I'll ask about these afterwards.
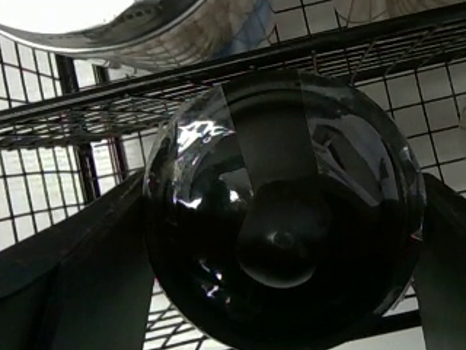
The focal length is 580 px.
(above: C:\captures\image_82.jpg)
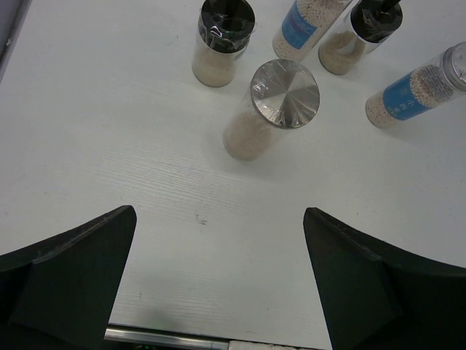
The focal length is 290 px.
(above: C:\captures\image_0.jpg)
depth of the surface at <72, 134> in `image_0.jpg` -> 35.6 centimetres
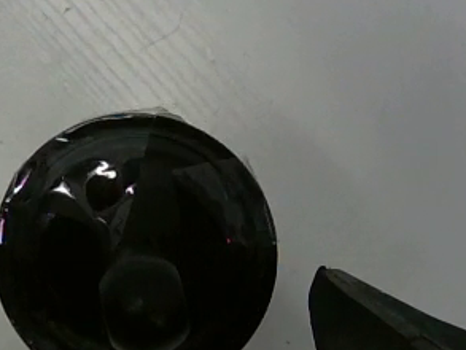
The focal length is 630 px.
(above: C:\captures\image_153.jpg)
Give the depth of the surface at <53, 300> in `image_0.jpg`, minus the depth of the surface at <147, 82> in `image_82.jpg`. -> -3.9 centimetres
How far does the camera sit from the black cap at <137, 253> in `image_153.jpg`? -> 12.2 centimetres
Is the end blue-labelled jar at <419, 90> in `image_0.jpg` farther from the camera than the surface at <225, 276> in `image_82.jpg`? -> yes
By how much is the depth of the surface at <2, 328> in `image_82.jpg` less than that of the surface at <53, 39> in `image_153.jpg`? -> 15.3 centimetres
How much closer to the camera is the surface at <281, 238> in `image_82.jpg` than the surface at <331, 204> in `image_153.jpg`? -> 15.1 centimetres
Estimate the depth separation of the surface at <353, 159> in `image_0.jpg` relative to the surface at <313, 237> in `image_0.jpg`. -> 30.1 centimetres
